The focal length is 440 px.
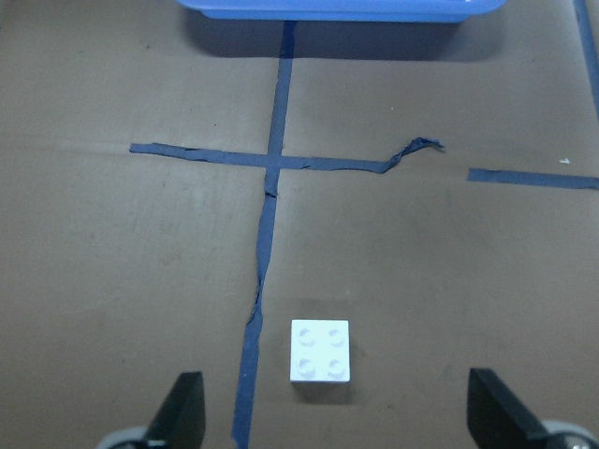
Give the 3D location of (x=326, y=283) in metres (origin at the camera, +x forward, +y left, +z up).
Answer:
(0.272, -0.015, -0.037)

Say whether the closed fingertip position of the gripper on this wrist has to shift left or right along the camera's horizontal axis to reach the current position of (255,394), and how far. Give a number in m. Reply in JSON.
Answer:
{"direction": "left", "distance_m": 0.038}

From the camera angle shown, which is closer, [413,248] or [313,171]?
[413,248]

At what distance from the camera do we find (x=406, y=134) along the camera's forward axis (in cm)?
31.3

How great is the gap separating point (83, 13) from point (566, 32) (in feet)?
1.30

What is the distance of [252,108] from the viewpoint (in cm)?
32.1

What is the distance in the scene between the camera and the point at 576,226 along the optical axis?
28.6 cm

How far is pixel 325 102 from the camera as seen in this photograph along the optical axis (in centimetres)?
32.3

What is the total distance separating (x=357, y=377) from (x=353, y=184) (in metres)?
0.12

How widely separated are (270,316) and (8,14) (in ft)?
1.10

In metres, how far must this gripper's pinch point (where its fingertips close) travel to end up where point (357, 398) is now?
0.10

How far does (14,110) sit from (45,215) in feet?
0.31

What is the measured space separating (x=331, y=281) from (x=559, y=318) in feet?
0.46

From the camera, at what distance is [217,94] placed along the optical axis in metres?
0.33

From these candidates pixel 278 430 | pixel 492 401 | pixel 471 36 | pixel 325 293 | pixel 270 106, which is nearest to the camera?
pixel 492 401

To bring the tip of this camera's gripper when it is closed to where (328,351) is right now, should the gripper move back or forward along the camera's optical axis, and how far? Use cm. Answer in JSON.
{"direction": "forward", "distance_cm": 7.6}

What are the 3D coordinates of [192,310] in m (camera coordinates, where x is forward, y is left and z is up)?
(0.265, 0.066, -0.052)

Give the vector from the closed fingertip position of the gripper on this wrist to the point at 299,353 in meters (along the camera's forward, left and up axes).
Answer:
(0.076, 0.013, -0.012)

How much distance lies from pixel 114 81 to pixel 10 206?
11.7cm

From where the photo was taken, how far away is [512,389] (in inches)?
9.76

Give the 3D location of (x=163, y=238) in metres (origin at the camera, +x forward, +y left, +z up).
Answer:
(0.282, 0.090, -0.009)

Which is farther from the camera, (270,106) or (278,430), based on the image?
(270,106)

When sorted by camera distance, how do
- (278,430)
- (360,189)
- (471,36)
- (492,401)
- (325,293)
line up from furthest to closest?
(471,36) > (360,189) > (325,293) > (278,430) > (492,401)

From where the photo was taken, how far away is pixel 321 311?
0.27 m

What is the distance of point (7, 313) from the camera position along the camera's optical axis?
10.38 inches

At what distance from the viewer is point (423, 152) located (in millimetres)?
308

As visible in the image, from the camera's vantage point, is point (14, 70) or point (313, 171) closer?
point (313, 171)
